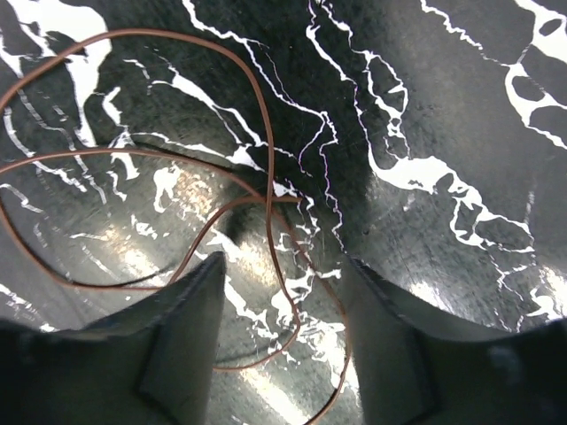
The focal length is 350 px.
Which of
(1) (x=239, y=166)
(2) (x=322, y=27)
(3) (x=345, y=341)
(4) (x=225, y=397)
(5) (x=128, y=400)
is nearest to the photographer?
(5) (x=128, y=400)

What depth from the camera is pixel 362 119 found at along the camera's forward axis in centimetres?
13.1

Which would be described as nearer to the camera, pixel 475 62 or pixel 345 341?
pixel 475 62

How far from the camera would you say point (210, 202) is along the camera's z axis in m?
0.15

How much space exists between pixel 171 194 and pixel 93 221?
0.130 ft

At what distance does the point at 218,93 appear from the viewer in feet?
0.42

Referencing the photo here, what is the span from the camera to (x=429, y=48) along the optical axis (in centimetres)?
12.0

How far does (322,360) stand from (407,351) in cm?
12.7

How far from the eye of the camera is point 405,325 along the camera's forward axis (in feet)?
0.24

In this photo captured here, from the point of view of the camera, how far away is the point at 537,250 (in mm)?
154

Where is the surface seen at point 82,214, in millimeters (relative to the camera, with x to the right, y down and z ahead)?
(-90, -1, 152)

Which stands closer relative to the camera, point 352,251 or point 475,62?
point 475,62

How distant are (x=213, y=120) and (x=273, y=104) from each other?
0.02m

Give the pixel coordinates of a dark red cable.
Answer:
(270, 151)

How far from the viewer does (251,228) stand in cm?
15.3

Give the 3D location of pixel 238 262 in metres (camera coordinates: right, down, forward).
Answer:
(-0.022, 0.021, 0.161)

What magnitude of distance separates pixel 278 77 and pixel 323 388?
0.17m

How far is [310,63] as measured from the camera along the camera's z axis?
0.404 ft
